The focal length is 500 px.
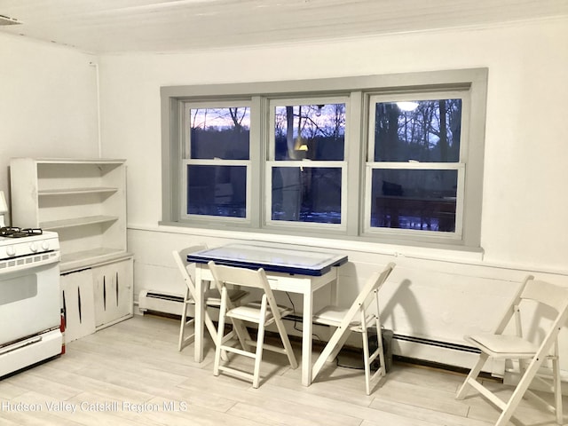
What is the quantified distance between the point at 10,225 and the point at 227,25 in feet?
7.35

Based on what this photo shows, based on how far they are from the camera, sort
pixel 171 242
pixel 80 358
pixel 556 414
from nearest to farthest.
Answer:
1. pixel 556 414
2. pixel 80 358
3. pixel 171 242

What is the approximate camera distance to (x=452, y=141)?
3.69m

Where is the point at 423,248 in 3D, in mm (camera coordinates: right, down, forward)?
(1022, 263, 3623)

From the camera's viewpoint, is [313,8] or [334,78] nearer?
[313,8]

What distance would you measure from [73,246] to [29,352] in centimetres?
127

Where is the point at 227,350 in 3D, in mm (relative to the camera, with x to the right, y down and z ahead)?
(-382, 929, 3355)

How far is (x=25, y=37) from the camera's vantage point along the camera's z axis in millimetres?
4016

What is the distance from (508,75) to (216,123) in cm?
245

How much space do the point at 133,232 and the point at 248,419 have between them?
2465 millimetres

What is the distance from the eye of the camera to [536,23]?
320 centimetres

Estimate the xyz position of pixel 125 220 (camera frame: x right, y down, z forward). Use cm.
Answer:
(-147, 7, 461)

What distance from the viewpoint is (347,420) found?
9.47 feet

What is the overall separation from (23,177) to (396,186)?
9.46 ft

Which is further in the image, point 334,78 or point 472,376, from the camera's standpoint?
point 334,78

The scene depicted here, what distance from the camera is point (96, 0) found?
3053 mm

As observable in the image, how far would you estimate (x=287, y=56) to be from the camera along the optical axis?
399 cm

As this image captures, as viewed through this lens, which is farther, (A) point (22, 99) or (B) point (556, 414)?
(A) point (22, 99)

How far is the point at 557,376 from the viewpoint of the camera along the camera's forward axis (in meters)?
2.95

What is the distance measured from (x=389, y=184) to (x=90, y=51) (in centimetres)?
297

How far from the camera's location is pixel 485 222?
3.45m

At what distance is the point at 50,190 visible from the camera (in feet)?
13.1

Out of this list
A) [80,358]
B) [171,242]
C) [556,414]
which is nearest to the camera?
[556,414]
